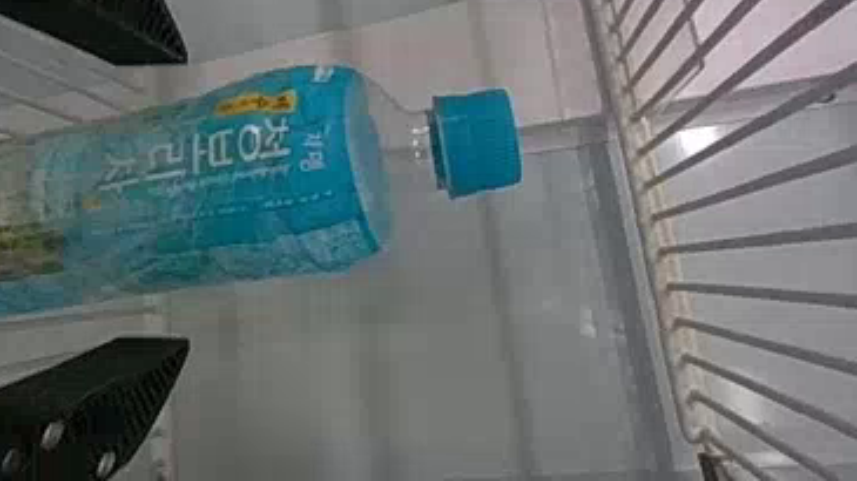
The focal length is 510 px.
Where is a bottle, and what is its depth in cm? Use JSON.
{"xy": [219, 188], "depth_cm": 14.3}
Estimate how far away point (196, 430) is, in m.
0.310
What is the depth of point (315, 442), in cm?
29.7
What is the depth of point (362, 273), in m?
0.306
